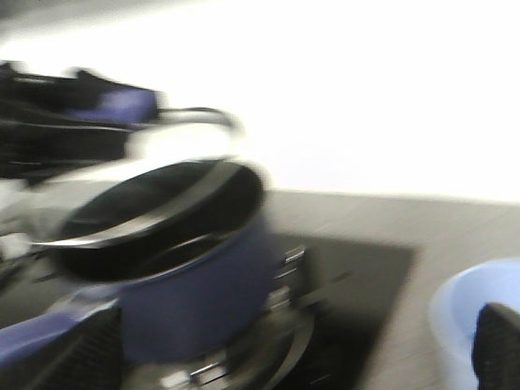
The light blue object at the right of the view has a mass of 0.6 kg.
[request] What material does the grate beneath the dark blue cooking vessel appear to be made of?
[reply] Metal
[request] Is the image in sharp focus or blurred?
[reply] Blurred
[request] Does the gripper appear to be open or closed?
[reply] Open
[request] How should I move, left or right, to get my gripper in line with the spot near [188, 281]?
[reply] Left
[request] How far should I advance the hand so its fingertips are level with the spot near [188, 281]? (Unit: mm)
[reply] 161 mm
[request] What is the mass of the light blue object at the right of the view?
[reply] The light blue object has a mass of 0.6 kg.
